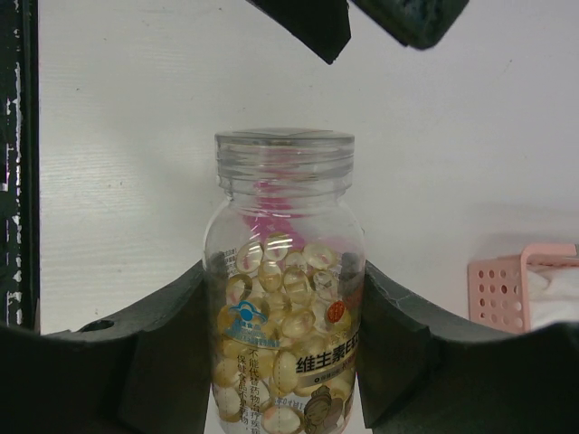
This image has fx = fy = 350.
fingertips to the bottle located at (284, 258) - 0.062m
